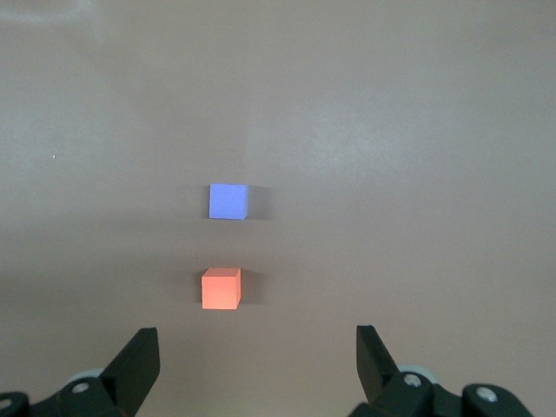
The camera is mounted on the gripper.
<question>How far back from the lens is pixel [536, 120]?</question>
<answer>614 millimeters</answer>
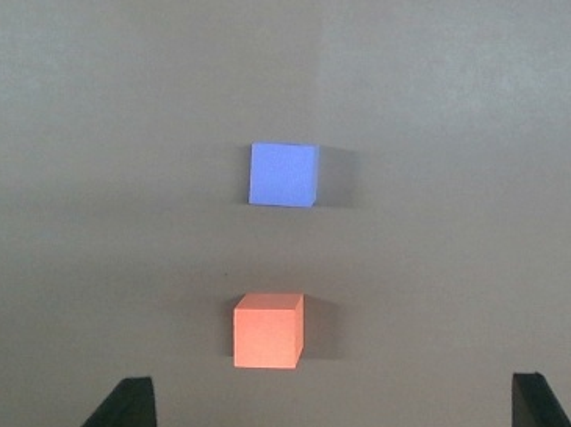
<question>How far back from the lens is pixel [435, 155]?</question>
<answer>627 millimeters</answer>
